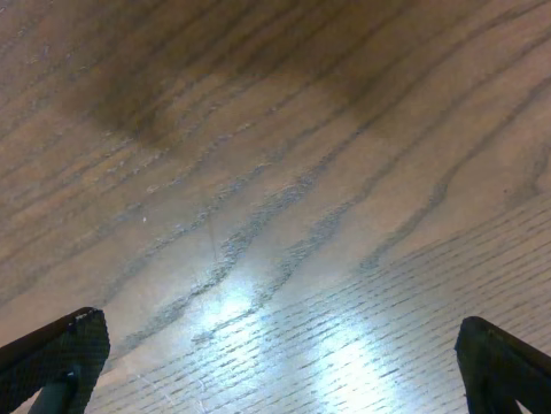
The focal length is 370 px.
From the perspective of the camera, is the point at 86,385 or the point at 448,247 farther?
the point at 448,247

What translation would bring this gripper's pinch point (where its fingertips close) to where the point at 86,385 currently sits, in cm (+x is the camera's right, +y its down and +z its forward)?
(-4.6, 0.8, -0.6)

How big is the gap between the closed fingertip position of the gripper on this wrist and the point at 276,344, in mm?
77

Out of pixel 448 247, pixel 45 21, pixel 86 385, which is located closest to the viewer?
pixel 86 385

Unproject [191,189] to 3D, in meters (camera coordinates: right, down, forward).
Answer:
(-0.033, -0.007, 0.148)

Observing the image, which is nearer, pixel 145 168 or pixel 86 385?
pixel 86 385

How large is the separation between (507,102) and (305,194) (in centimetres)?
8.4

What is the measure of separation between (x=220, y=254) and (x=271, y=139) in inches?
2.03

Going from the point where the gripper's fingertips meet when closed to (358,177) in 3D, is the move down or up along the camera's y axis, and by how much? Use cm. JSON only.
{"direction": "up", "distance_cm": 4.6}

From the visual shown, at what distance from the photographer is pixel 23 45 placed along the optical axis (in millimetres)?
133

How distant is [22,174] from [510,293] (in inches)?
8.19

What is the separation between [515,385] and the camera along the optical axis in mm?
73

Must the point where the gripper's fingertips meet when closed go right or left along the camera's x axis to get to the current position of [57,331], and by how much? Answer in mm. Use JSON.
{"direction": "left", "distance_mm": 48}

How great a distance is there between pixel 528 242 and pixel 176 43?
0.161 meters

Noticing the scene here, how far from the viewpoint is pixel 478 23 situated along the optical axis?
13.1 cm

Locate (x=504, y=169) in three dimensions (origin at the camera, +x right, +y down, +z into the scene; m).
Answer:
(0.091, -0.015, 0.145)

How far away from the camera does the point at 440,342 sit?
0.166 meters

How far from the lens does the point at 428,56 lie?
134 millimetres

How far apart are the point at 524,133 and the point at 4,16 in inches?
7.72

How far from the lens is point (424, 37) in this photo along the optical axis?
13.3cm

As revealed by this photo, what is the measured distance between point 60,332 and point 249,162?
86 millimetres

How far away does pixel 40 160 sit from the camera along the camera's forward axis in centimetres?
14.4

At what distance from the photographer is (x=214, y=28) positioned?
5.19 inches

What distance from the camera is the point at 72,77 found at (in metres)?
0.136

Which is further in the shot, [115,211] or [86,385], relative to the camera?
[115,211]

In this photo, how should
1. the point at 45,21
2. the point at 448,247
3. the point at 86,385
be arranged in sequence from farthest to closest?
the point at 448,247 > the point at 45,21 > the point at 86,385

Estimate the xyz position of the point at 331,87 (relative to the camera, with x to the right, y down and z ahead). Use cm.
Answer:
(2.1, -4.4, 13.7)
